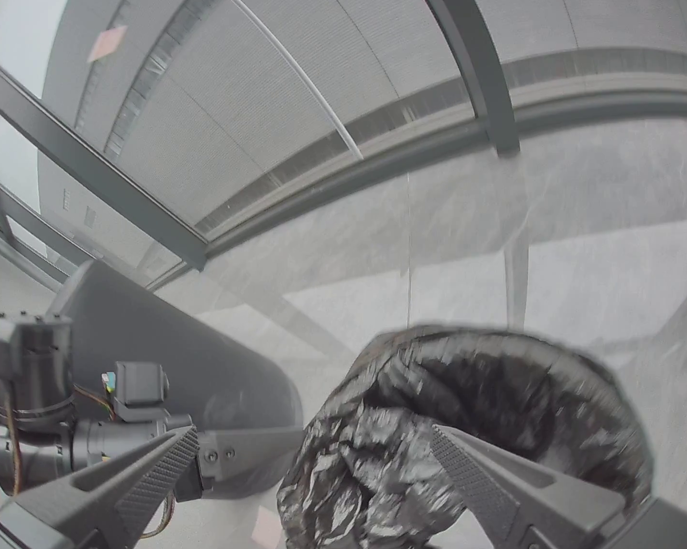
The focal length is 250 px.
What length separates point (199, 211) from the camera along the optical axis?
1.163 meters

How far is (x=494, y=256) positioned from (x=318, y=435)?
0.447 m

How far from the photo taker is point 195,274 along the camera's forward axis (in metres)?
1.317

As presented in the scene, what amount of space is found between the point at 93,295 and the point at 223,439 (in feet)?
0.831

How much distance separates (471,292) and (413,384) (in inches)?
13.23

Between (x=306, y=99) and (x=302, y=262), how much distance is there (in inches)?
20.84

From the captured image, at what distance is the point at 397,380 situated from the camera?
151 millimetres

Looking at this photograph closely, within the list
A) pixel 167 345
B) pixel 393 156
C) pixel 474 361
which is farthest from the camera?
pixel 393 156

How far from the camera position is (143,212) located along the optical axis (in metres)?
1.059

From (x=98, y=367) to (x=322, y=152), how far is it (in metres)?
0.892

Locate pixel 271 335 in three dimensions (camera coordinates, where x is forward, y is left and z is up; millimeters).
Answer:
(635, 193, -161)

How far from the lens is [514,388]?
13.4 centimetres

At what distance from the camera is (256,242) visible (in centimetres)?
105.1

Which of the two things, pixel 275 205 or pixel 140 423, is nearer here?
pixel 140 423

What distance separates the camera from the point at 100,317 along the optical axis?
0.197 m

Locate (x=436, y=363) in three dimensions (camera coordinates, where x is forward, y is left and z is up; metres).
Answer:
(0.152, -0.061, -0.056)

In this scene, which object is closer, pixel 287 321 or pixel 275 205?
pixel 287 321

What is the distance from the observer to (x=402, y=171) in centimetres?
77.0

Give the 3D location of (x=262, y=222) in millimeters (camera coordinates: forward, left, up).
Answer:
(1057, 351, 237)

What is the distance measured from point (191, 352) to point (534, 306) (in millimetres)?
527

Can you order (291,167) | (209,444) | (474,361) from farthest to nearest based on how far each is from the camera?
(291,167), (474,361), (209,444)

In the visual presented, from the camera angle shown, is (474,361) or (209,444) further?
(474,361)

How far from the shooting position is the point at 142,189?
105.6 centimetres
